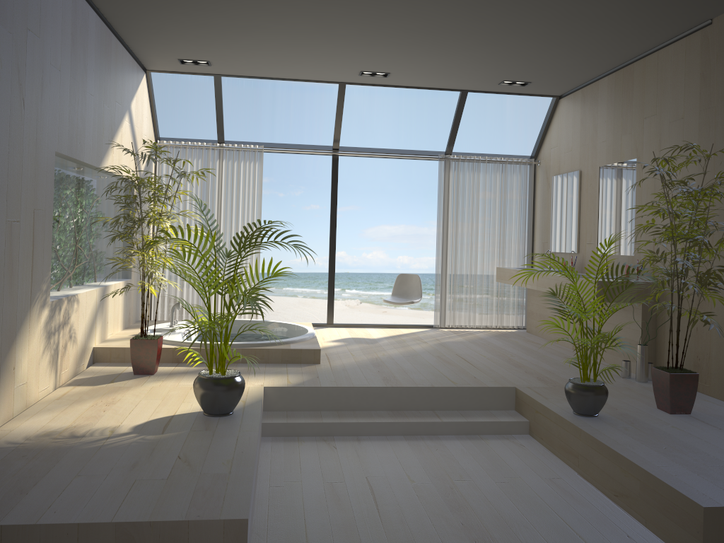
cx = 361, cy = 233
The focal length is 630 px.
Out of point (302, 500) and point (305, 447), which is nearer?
point (302, 500)

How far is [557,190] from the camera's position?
23.2ft

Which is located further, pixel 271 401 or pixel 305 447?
pixel 271 401

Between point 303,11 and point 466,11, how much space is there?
122cm

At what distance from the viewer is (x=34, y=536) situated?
2.22 metres

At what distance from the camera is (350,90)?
17.8m

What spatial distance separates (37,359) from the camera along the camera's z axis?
3840 millimetres

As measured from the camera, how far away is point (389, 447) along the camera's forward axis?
13.0 feet

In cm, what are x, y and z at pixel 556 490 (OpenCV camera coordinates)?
(105, 138, 336)

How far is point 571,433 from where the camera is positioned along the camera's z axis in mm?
3713

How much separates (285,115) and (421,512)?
50.7 feet

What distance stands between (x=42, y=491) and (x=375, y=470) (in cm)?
175

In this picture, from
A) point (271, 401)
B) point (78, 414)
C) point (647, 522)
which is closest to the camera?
point (647, 522)

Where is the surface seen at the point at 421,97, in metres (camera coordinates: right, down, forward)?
(1.68, -3.89, 17.81)

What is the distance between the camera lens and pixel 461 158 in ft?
24.6

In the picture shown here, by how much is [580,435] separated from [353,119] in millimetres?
14959

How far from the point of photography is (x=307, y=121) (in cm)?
1767

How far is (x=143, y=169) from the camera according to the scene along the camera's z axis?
6577 millimetres

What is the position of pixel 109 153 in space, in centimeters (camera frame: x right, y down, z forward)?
(-213, -68, 528)

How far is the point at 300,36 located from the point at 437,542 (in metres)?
4.05

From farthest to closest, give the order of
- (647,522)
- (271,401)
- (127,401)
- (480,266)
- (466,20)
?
1. (480,266)
2. (466,20)
3. (271,401)
4. (127,401)
5. (647,522)

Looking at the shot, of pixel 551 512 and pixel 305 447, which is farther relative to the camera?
pixel 305 447

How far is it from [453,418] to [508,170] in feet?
13.3
